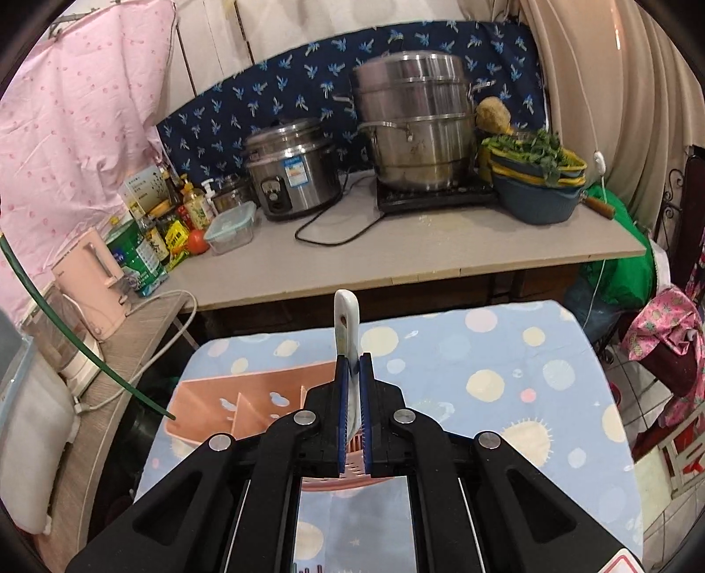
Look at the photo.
the spot at [362, 68] or the spot at [390, 507] in front	The spot at [390, 507].
the spot at [508, 396] depth from viewpoint	11 inches.
larger camera distance the spot at [164, 279] or the spot at [150, 343]	The spot at [164, 279].
